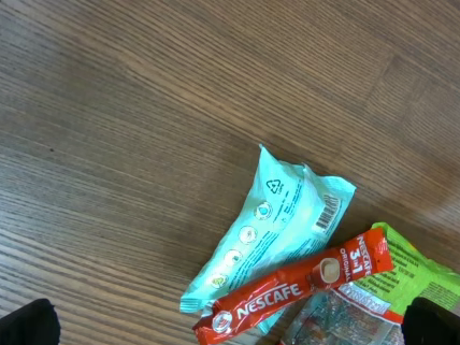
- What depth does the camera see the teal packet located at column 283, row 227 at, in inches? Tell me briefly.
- Estimated at 9.0 inches.
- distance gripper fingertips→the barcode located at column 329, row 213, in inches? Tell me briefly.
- Looks like 6.4 inches.
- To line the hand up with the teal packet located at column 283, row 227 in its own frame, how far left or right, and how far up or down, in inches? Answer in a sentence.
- It's 1.3 inches to the right and 1.9 inches down in the gripper's frame.
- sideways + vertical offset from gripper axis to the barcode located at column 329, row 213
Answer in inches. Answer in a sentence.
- The sideways and vertical offset from the gripper's axis to the barcode located at column 329, row 213 is 2.7 inches to the right and 1.8 inches down.
